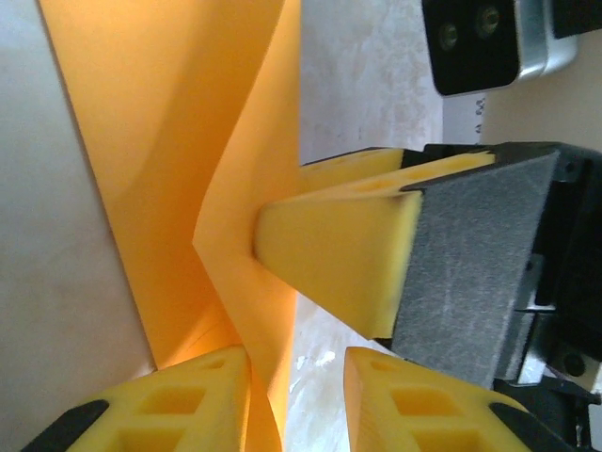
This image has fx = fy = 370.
- Which sits further from the lens, point (92, 306) or point (197, 141)? Tell me briefly.
- Point (197, 141), by depth.
- Q: distance between point (149, 141) and point (30, 303)? Tell me briefly.
- Looks like 4.4 cm.
- How far away does point (397, 39) sit from the point where this was shot? Tell me briefly.
- Approximately 27.7 cm.
- How far from the camera would you say point (118, 366) is? Answer in a sentence.
- It's 8.8 cm away.
- how far point (197, 141) from point (92, 306)
Tell me briefly.
- approx 5.1 cm
